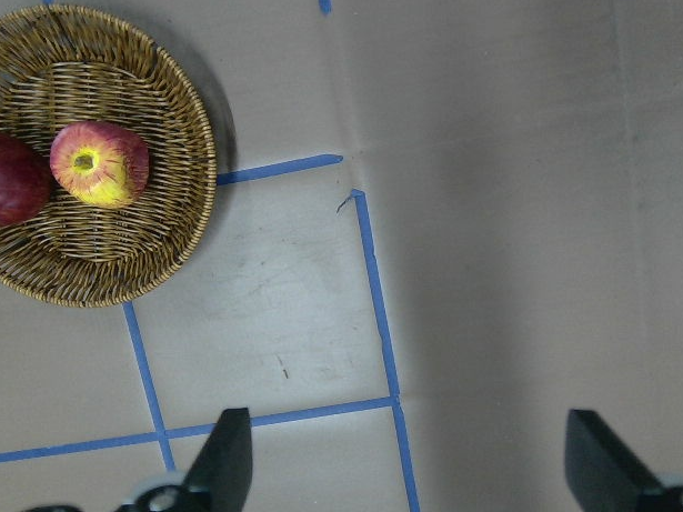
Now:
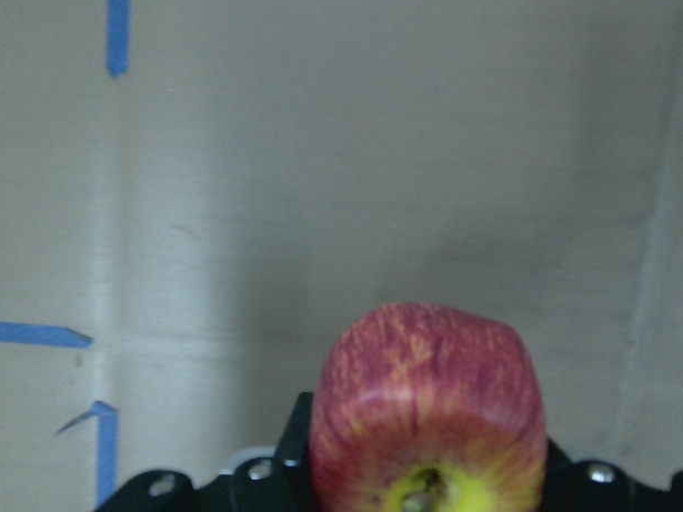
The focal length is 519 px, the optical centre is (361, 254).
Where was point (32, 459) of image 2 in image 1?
[323, 233]
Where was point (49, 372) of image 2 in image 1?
[325, 180]
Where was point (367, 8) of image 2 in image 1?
out of view
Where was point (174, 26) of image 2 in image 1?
out of view
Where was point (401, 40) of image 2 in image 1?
out of view
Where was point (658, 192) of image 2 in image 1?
out of view
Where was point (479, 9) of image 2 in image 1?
out of view
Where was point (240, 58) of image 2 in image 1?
out of view
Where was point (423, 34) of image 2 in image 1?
out of view
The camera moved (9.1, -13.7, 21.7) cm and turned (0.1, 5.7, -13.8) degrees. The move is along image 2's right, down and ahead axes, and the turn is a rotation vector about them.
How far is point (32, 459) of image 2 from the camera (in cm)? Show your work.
Same point in image 1: (323, 233)
Lens distortion: small
Without the rotation = (323, 233) rotated by (-0.1, -5.7, 13.8) degrees = (277, 219)
Shift in x = 277 - 32 = 245 px
Pixels from centre = 277 - 361 = -84 px
Depth = (focal length * move right - pixels from centre * move ahead) / shift = (519 * 9.1 - (-84) * 21.7) / 245 = (4722.9 - (-1822.8)) / 245 = 6545.7 / 245 = 26.7 cm
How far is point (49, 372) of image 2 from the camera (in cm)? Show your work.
Same point in image 1: (325, 180)
Lens distortion: small
Without the rotation = (325, 180) rotated by (-0.1, -5.7, 13.8) degrees = (292, 167)
Shift in x = 292 - 49 = 243 px
Pixels from centre = 292 - 361 = -69 px
Depth = (focal length * move right - pixels from centre * move ahead) / shift = (519 * 9.1 - (-69) * 21.7) / 243 = (4722.9 - (-1497.3)) / 243 = 6220.2 / 243 = 25.6 cm
